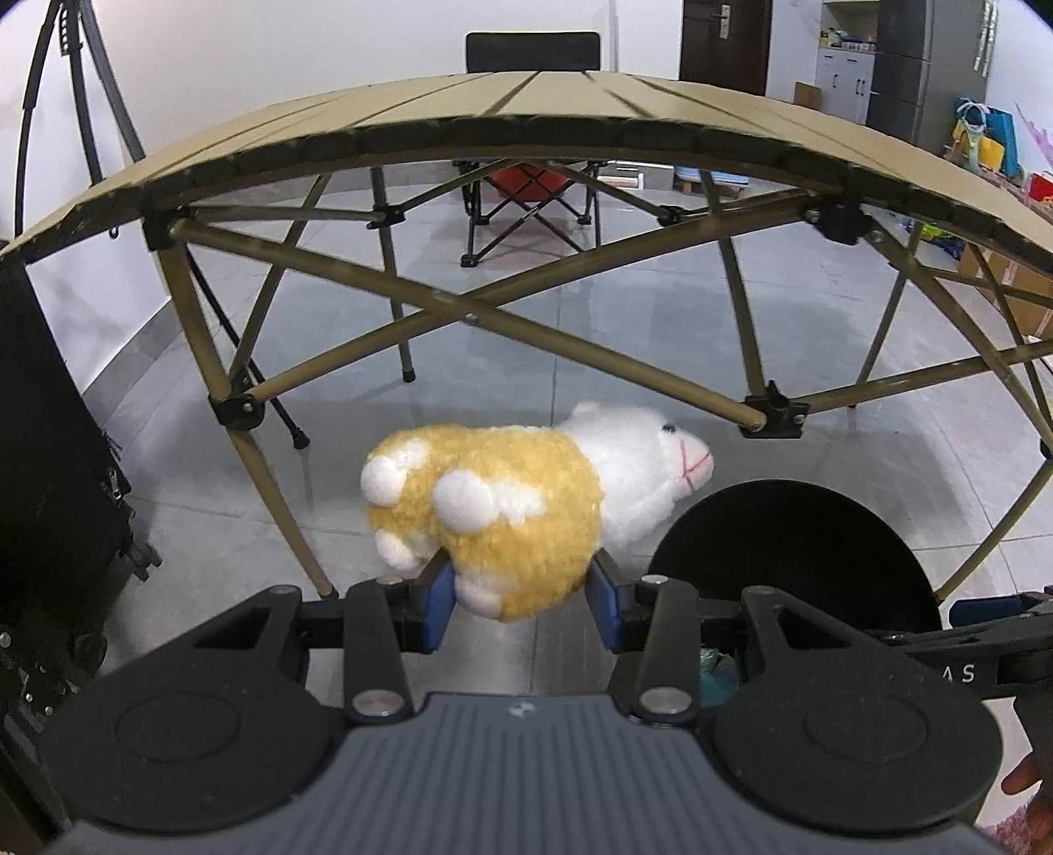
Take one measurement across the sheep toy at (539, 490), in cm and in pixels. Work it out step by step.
True span ≈ 4.9 cm
Opposite edges: (529, 428), (557, 602)
Span in the image = √((557 - 529)² + (602 - 428)²) = 176 px
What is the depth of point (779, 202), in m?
0.212
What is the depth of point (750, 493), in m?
0.313
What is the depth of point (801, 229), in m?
1.464
